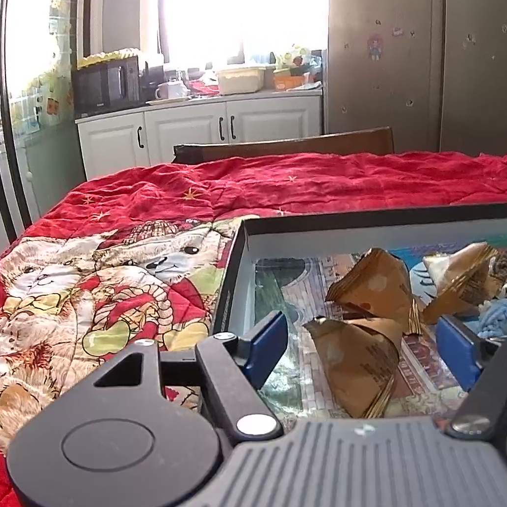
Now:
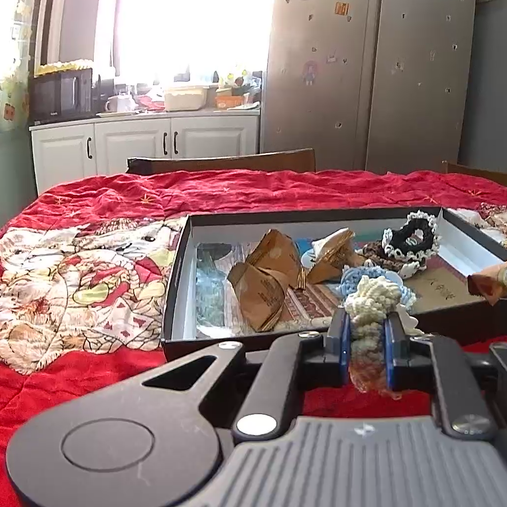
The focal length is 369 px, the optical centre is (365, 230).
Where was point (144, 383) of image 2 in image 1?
on the gripper
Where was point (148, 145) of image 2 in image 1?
[203, 132]
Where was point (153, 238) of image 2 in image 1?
[197, 248]
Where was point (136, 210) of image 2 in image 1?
[177, 208]
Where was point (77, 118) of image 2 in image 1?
[126, 108]
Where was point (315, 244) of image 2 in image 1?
[430, 262]
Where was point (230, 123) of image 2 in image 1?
[291, 105]
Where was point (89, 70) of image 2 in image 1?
[135, 58]
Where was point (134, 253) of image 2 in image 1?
[169, 272]
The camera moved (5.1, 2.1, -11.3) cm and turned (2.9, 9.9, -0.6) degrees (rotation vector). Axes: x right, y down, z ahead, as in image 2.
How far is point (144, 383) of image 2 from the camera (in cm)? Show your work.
Same point in image 1: it moves with the camera, so can't triangulate
Estimated depth ≈ 6.8 cm
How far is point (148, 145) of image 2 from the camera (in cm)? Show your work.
Same point in image 1: (203, 132)
Lens distortion: too large to triangulate
Estimated depth ≈ 160.2 cm
